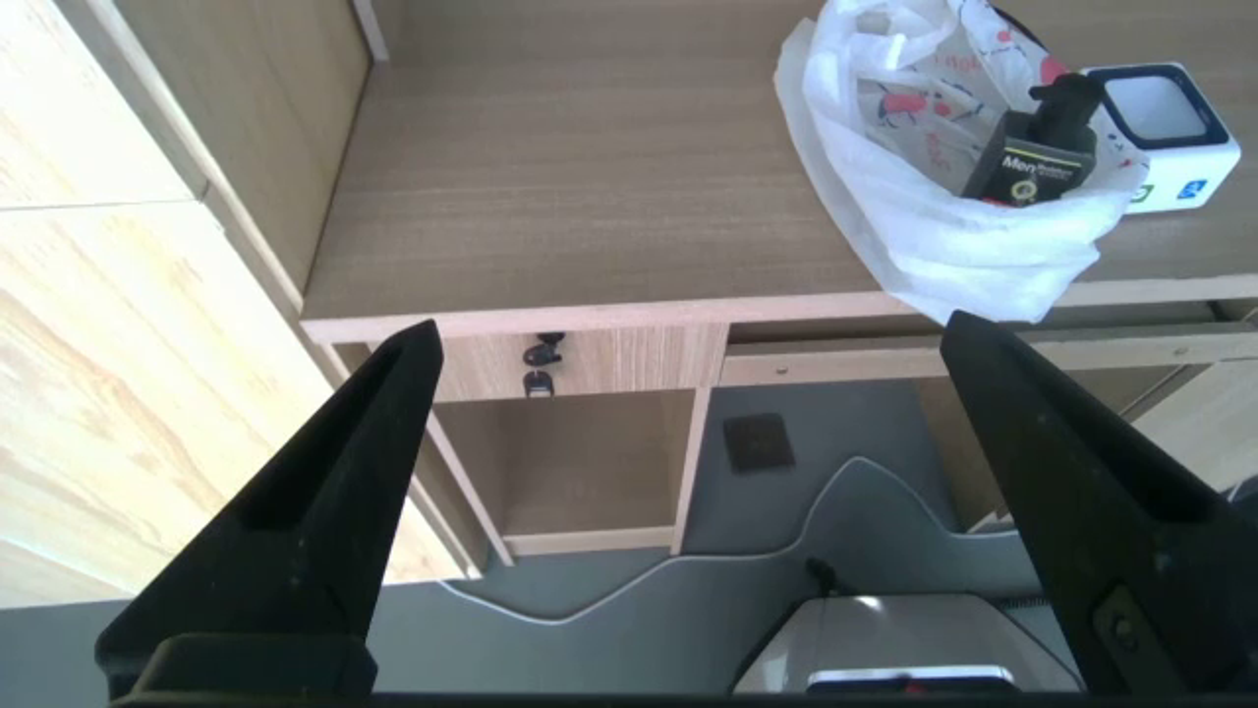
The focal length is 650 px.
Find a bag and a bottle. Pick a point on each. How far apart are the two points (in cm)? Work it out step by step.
Bag: at (901, 79), depth: about 59.2 cm
Bottle: at (1036, 160), depth: about 42.3 cm
Gap across the image: about 13.0 cm
Depth gap = 59.2 - 42.3 = 16.9 cm
Straight-line distance = sqrt(gap across the image^2 + depth gap^2) = sqrt(13.0^2 + 16.9^2) = 21.3 cm
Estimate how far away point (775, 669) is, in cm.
86.1
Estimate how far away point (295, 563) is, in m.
0.08
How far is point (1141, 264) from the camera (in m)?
0.49
